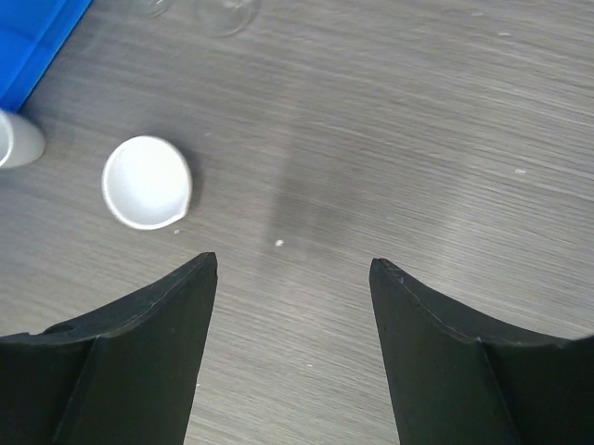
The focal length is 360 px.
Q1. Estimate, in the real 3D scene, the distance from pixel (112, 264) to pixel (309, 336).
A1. About 7 in apart.

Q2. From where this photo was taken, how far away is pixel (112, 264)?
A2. That's 11 in.

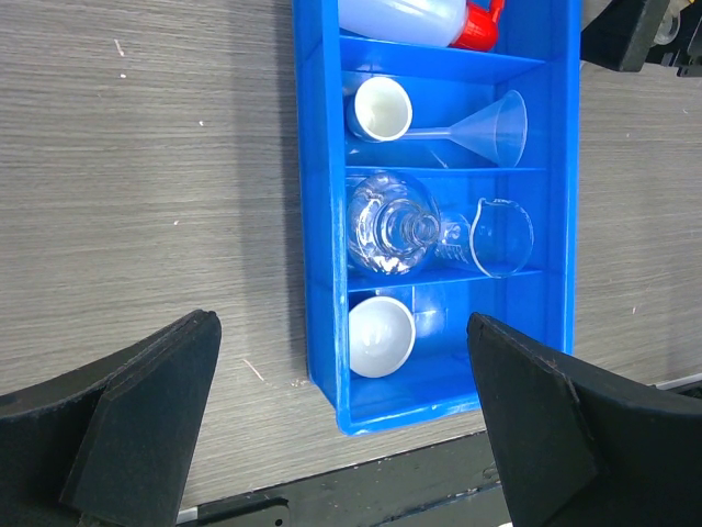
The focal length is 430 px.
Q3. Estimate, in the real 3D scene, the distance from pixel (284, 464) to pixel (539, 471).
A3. About 12 in apart.

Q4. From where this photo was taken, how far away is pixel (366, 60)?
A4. That's 12 in.

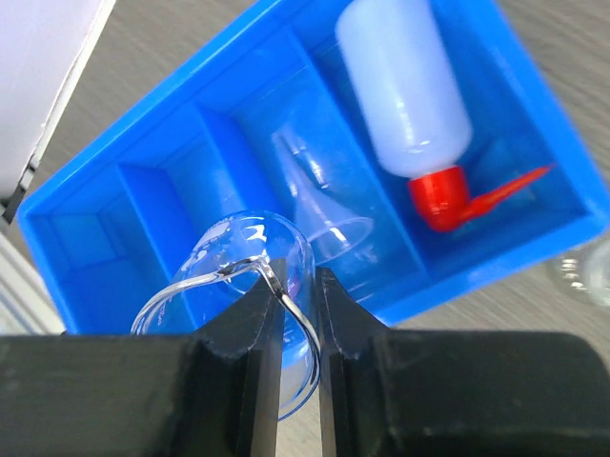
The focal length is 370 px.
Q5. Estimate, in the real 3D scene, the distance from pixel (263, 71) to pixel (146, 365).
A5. About 10 in apart.

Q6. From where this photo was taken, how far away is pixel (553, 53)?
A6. That's 9 in.

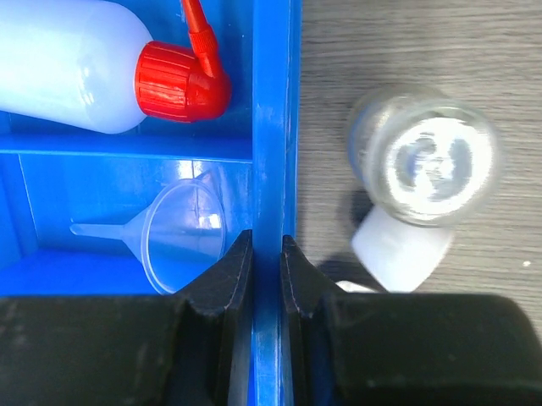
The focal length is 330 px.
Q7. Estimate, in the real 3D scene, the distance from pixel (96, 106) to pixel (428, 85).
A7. About 6 in apart.

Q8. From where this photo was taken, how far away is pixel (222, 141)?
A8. That's 7 in.

